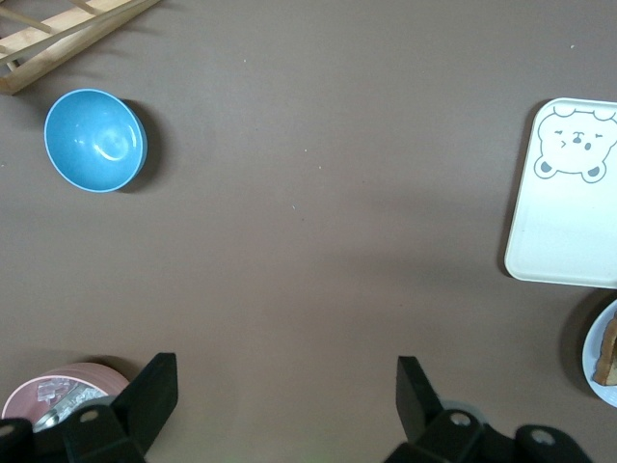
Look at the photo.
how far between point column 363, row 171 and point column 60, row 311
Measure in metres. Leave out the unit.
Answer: 0.542
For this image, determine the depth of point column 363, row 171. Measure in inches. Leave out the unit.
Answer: 21.7
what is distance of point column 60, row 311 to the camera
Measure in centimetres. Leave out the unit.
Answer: 61.1
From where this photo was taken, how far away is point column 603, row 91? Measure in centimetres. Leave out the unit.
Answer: 52.0
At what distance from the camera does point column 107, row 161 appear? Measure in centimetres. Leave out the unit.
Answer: 54.3
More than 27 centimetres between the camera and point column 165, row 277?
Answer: yes
